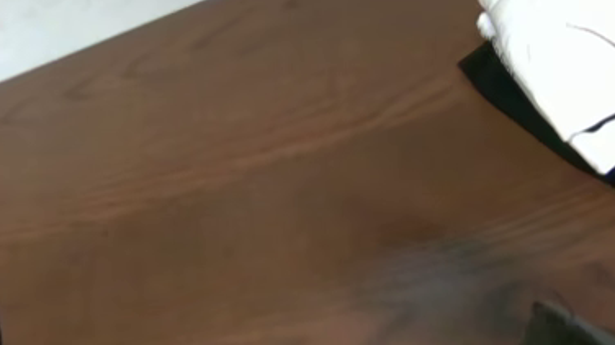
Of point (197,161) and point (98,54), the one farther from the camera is point (98,54).
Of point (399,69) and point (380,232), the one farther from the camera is point (399,69).
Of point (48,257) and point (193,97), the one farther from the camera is point (193,97).
